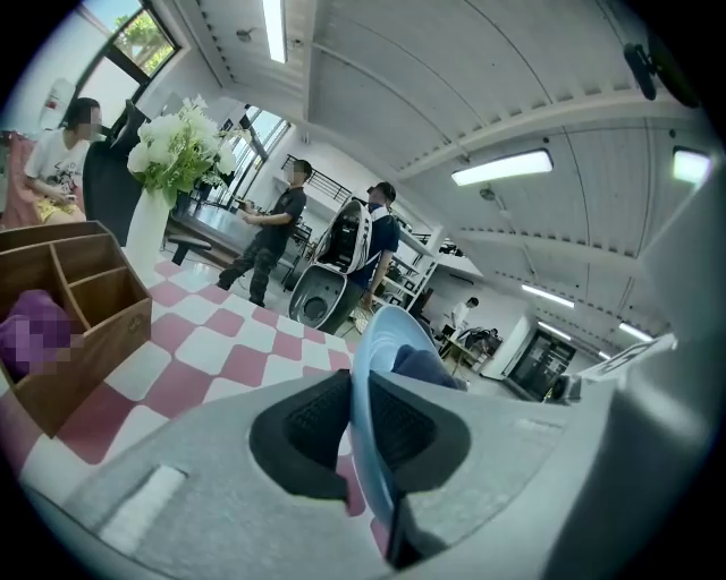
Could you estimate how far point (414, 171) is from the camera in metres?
2.38

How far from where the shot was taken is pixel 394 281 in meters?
3.00

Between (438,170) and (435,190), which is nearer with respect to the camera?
(438,170)

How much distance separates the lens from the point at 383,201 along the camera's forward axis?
3.945 feet

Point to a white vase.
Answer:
(149, 232)

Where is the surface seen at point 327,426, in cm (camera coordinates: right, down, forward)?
(-1.6, 7.4, 7.6)

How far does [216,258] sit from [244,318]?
247.4cm

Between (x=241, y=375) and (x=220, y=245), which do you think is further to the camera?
(x=220, y=245)

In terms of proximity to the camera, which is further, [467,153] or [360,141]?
[360,141]

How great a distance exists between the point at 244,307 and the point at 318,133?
3.51m

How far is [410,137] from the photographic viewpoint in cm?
190.5

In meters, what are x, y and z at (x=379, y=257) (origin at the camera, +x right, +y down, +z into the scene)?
(0.149, -0.210, 1.189)

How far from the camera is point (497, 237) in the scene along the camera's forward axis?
2.63m

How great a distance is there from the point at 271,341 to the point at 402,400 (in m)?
0.33

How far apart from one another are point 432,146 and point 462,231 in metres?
2.12

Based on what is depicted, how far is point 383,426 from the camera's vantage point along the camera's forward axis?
0.07m

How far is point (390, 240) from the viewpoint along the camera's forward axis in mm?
1138

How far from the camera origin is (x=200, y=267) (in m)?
1.69
